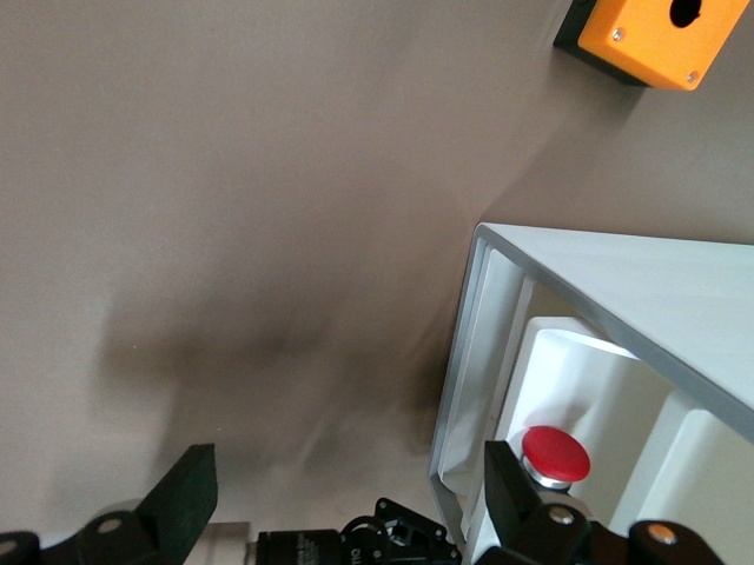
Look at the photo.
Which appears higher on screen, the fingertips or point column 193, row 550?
The fingertips

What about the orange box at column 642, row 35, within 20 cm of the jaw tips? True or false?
False

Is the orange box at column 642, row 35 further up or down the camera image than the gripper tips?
Up

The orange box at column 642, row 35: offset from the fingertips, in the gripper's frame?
17.0 cm right / 19.6 cm up / 13.0 cm forward

